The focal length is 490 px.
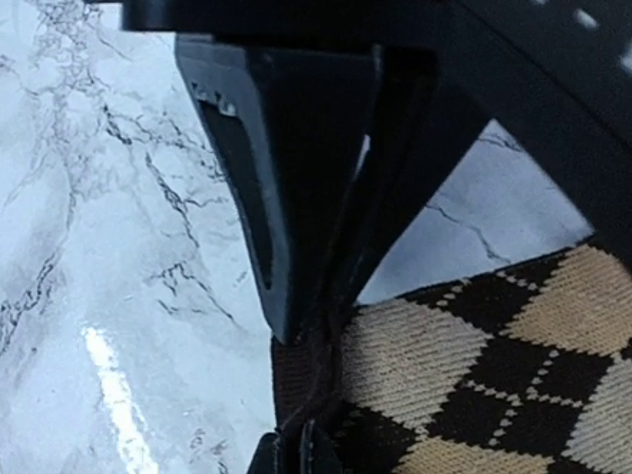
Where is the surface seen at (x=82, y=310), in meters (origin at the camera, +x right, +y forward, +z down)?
(-0.073, 0.142, 0.024)

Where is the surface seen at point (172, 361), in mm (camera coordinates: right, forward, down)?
(-40, 133, 36)

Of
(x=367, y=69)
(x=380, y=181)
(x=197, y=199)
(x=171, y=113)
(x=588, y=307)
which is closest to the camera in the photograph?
(x=367, y=69)

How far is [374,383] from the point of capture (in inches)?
4.84

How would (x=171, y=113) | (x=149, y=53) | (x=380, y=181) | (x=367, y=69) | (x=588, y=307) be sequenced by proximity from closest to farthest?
1. (x=367, y=69)
2. (x=380, y=181)
3. (x=588, y=307)
4. (x=171, y=113)
5. (x=149, y=53)

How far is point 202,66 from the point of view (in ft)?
0.309

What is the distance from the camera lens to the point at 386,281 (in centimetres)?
14.3

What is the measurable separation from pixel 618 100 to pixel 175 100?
18.5cm

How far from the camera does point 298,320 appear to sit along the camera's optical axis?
0.376ft

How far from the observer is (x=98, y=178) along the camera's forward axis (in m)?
0.170

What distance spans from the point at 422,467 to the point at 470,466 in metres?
0.012

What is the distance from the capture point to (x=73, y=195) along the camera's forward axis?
0.167 meters

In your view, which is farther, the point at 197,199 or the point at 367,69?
the point at 197,199

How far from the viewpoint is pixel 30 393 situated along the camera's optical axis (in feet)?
0.420

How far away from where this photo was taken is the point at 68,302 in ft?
0.472

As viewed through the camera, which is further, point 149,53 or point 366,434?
point 149,53

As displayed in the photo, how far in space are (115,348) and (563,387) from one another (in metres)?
0.126

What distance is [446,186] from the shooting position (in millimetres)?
159

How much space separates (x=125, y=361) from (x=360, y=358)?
2.63 inches

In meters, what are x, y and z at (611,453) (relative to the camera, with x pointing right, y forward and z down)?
(0.077, 0.105, 0.057)

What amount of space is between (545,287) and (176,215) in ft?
0.384

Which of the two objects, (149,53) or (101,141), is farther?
(149,53)

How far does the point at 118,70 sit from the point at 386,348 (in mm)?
169
